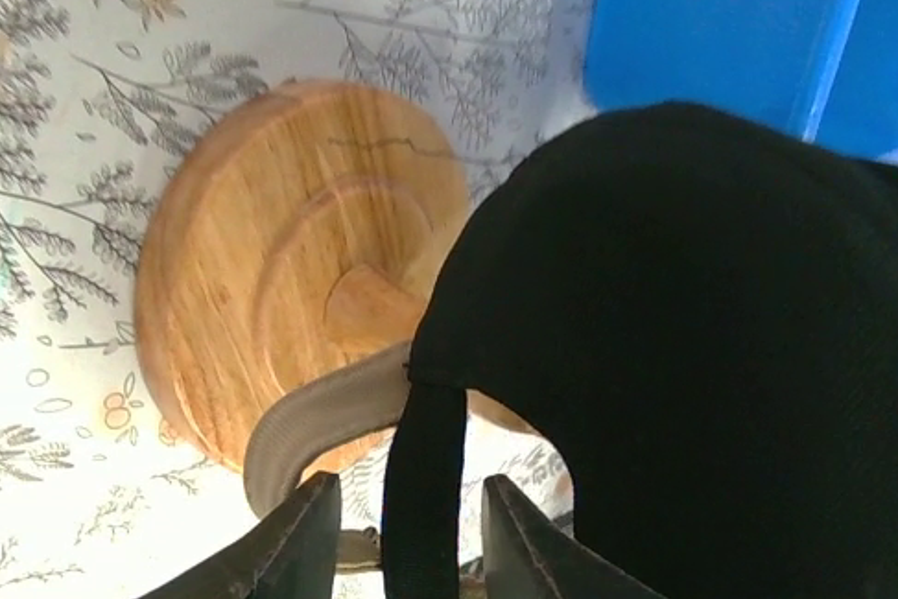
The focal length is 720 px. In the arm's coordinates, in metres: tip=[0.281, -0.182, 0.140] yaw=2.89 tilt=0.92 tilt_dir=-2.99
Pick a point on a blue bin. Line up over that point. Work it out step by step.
Blue bin: pixel (819, 43)
Where the gripper would land: (316, 436)
Error right in the picture ~ 0.249 m
Error up in the picture ~ 0.067 m
Picture right, in the arm's axes = (cos(yaw), sin(yaw)) = (cos(2.89), sin(2.89)) = (-0.969, 0.249)
Picture up, in the arm's axes = (-sin(yaw), cos(yaw)) = (-0.249, -0.969)
Move = error right * picture right + error up * picture up = 0.249 * (-0.969, 0.249) + 0.067 * (-0.249, -0.969) = (-0.258, -0.003) m
Target = tip + move = (0.281, -0.182) + (-0.258, -0.003) = (0.023, -0.185) m
Distance to move = sqrt((-0.258)**2 + (-0.003)**2) = 0.258 m
Lined up before moving (within 0.02 m)? 0.258 >= 0.02, so no
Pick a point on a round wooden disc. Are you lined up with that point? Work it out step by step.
Round wooden disc: pixel (323, 181)
Where the gripper would land: (316, 436)
Error right in the picture ~ 0.073 m
Error up in the picture ~ 0.031 m
Picture right, in the arm's axes = (cos(yaw), sin(yaw)) = (cos(2.89), sin(2.89)) = (-0.969, 0.249)
Picture up, in the arm's axes = (-sin(yaw), cos(yaw)) = (-0.249, -0.969)
Move = error right * picture right + error up * picture up = 0.073 * (-0.969, 0.249) + 0.031 * (-0.249, -0.969) = (-0.078, -0.012) m
Target = tip + move = (0.281, -0.182) + (-0.078, -0.012) = (0.203, -0.194) m
Distance to move = sqrt((-0.078)**2 + (-0.012)**2) = 0.079 m
Lined up (within 0.02 m)? 0.079 >= 0.02, so no
